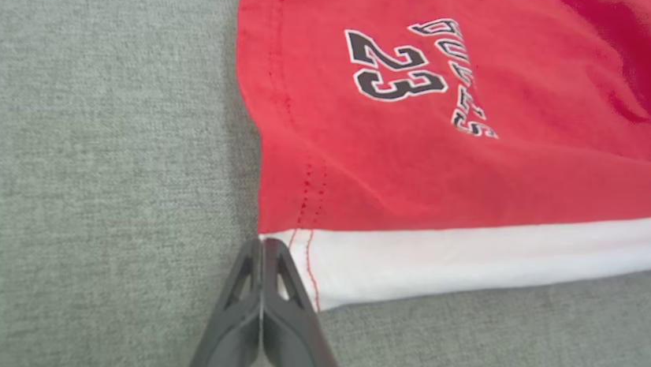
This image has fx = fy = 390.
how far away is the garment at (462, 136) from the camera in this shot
I'd estimate 13.8 centimeters.

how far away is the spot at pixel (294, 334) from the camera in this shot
I'd estimate 6.9 centimeters.

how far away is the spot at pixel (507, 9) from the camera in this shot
I'd estimate 20.8 centimeters.

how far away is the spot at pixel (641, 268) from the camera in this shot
I'd estimate 16.5 centimeters.

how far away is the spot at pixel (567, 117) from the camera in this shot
I'd estimate 18.3 centimeters.

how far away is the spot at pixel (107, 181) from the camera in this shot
I'd estimate 9.8 centimeters.

